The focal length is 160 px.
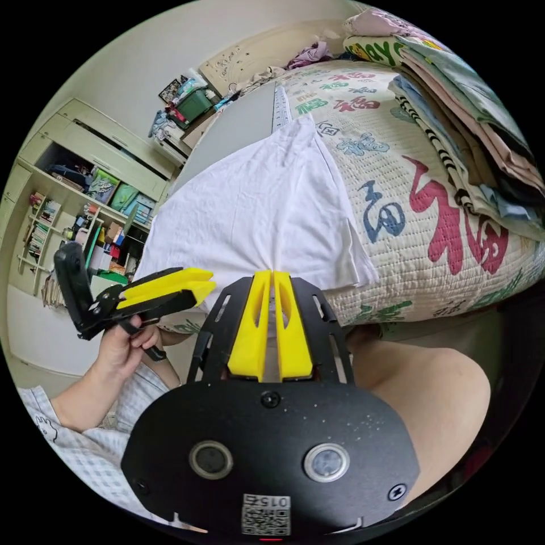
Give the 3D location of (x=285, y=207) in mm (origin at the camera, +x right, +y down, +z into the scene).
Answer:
(17, -117, 249)

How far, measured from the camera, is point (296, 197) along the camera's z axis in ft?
0.82

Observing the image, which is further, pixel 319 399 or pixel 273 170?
pixel 273 170

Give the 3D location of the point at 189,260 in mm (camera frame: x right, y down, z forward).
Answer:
(-173, -37, 297)

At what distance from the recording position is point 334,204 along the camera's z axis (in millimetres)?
208

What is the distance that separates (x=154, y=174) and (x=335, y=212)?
131.57 inches

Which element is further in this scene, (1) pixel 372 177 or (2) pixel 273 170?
(2) pixel 273 170

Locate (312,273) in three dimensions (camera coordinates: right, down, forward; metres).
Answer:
(0.052, -0.007, 0.218)

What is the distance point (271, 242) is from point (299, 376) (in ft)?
0.67

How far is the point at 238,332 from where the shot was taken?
0.07m

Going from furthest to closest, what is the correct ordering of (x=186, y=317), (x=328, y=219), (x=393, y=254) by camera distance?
(x=186, y=317)
(x=328, y=219)
(x=393, y=254)

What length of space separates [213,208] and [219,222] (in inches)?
2.12

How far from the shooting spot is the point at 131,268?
87.44 inches

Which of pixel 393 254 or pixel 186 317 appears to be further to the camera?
pixel 186 317

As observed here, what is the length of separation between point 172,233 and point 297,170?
34.4 centimetres

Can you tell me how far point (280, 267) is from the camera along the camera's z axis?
0.23 metres

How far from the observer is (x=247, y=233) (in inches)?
10.26

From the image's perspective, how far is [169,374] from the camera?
1.395 ft

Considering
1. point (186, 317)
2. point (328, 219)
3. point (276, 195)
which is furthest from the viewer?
point (186, 317)

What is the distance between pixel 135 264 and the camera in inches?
89.84

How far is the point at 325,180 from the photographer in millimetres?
225

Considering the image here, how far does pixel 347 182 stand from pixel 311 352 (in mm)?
268

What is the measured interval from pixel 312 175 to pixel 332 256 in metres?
0.16
